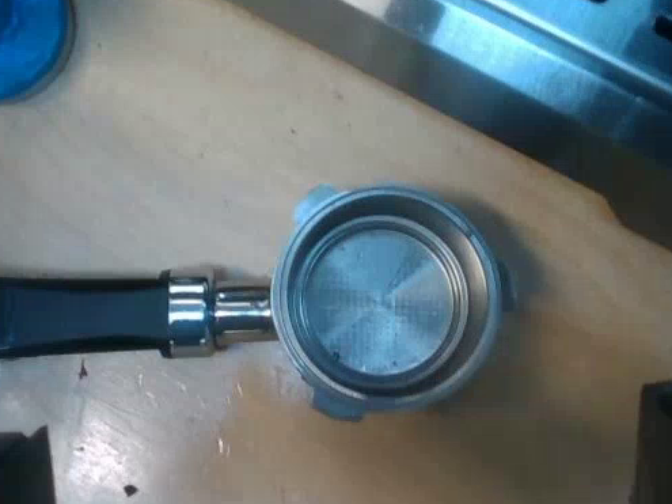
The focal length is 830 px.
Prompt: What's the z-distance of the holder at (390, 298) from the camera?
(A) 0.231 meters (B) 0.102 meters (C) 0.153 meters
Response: (A)

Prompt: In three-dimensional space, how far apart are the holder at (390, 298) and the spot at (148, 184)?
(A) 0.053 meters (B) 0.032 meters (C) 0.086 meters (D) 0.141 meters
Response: (C)

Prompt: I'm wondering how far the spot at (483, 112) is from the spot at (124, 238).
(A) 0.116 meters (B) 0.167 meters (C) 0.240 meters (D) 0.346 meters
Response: (A)

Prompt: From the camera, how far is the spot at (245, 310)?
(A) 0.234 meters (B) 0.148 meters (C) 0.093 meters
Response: (A)

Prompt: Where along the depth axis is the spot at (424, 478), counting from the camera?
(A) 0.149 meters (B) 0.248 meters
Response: (B)

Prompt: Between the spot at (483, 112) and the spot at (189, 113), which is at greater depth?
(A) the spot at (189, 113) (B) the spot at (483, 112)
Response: (A)

